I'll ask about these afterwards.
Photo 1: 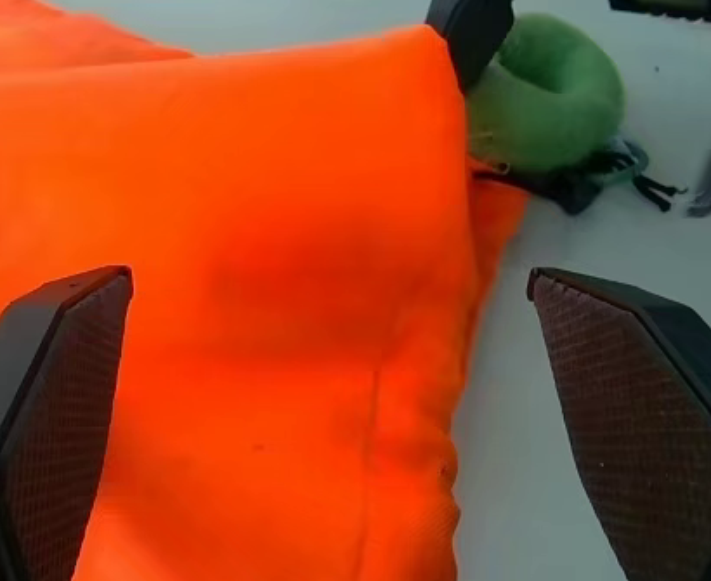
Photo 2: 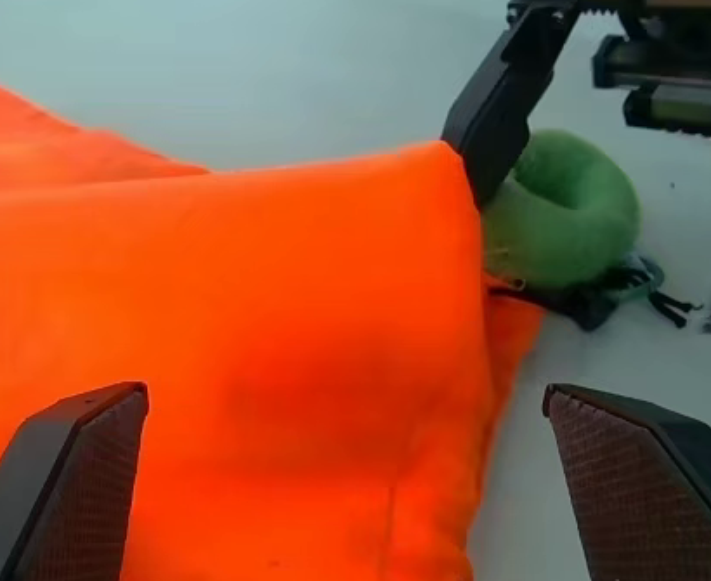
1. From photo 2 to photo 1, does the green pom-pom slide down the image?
no
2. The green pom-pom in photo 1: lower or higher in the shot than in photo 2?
higher
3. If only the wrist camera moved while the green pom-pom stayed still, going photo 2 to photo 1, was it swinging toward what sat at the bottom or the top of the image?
the bottom
